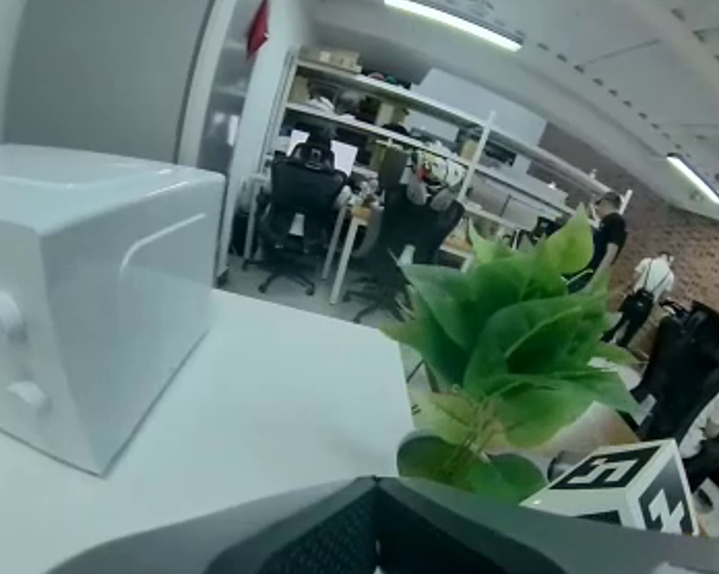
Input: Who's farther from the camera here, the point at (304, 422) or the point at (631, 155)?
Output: point at (631, 155)
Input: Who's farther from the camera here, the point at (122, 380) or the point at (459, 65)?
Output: point at (459, 65)
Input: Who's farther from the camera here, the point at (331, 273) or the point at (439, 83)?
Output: point at (439, 83)
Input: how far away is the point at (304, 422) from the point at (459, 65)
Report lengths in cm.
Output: 416
